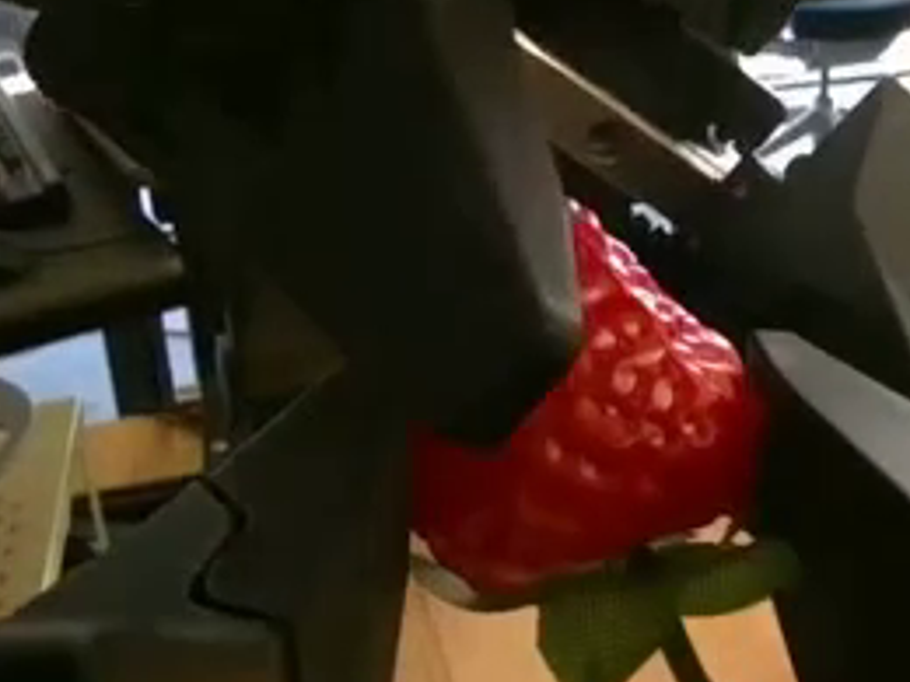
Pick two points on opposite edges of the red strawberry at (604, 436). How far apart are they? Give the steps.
Real span ≈ 2.8 cm
Opposite edges: (500, 590), (689, 313)
Span in pixels = sqrt((689 - 500)^2 + (590 - 313)^2) = 335 px
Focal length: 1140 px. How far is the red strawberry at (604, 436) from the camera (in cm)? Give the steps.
Distance = focal length * real span / span in pixels = 1140 * 2.8 / 335 = 9.5 cm
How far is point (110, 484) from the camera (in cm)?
74.0
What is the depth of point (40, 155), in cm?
107.5
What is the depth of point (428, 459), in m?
0.094
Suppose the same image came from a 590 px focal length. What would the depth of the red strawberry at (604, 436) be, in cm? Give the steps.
Distance = focal length * real span / span in pixels = 590 * 2.8 / 335 = 4.9 cm
